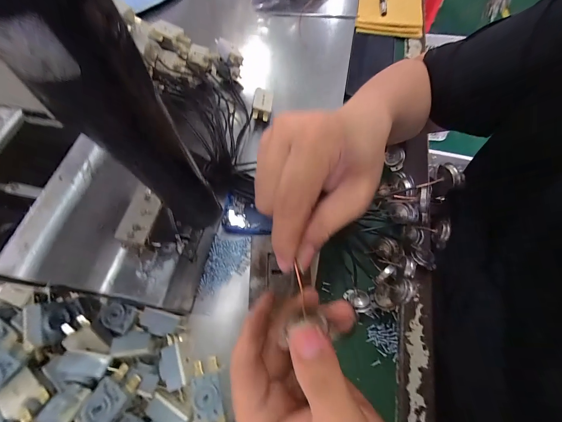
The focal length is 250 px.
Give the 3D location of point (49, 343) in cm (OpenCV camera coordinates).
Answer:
(-21.0, 12.1, 23.0)

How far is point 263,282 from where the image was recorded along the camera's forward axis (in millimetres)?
261

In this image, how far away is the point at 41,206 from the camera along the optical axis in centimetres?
16.5

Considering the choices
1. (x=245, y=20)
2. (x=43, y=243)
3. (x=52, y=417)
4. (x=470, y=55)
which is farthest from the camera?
(x=245, y=20)

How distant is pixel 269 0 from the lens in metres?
0.50

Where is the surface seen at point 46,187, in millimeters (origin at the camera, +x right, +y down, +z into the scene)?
(-154, -15, 166)

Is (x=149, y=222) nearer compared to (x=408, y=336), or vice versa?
(x=149, y=222)

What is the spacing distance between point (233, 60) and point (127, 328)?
1.199 ft

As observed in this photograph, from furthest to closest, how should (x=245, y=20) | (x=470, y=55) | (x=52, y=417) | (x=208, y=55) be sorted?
(x=245, y=20) > (x=208, y=55) > (x=470, y=55) > (x=52, y=417)

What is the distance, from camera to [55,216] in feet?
0.55

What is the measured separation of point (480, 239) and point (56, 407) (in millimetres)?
431

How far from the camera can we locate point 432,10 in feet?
4.14

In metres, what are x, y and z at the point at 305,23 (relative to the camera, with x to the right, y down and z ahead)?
(0.049, -0.373, 0.504)

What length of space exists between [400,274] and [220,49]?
377 millimetres

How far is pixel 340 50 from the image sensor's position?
0.59 meters

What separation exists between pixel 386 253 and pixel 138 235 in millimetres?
257

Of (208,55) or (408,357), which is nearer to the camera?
(408,357)

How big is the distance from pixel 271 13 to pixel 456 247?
0.54 meters

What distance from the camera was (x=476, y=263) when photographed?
0.28 meters

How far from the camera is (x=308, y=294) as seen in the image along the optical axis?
6.16 inches

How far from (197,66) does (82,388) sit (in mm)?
386

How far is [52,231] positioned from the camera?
16.7 cm
